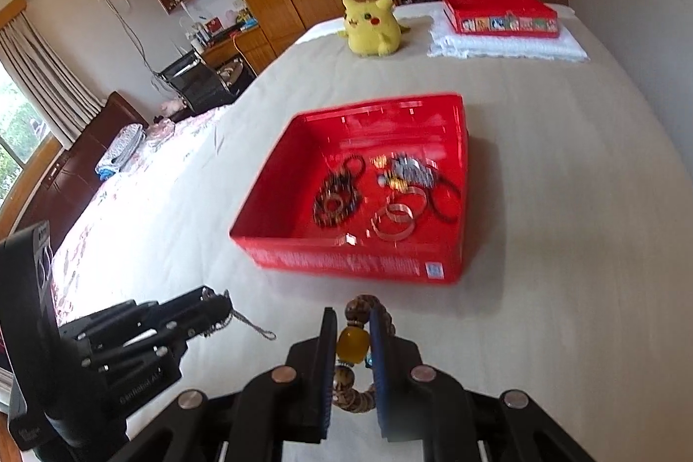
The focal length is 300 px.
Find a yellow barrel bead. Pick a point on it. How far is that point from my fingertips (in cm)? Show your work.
Where the fingertips would meet: at (355, 327), depth ~ 12.9 cm
Yellow barrel bead: at (353, 342), depth ~ 11.5 cm
Forward = object depth - fingertip depth = 11.5 - 12.9 = -1.4 cm
Right of the fingertips ~ -0.1 cm
Down from the fingertips ~ 0.2 cm
Distance = sqrt(forward**2 + right**2 + down**2) = sqrt((-1.4)**2 + (-0.1)**2 + 0.2**2) = 1.4 cm
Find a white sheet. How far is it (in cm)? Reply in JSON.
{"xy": [589, 301], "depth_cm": 21.7}
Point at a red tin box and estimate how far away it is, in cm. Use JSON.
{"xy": [273, 228], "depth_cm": 39.5}
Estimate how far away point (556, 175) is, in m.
0.30
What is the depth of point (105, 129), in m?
1.76
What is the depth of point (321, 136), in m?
0.46
